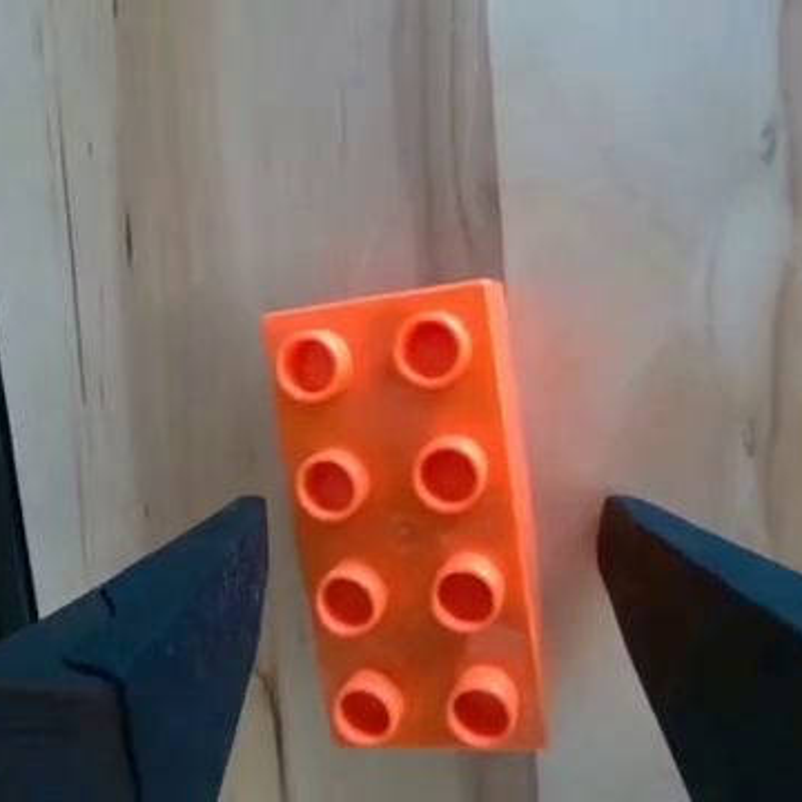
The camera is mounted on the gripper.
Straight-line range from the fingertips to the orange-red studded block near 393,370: 3.1 centimeters.
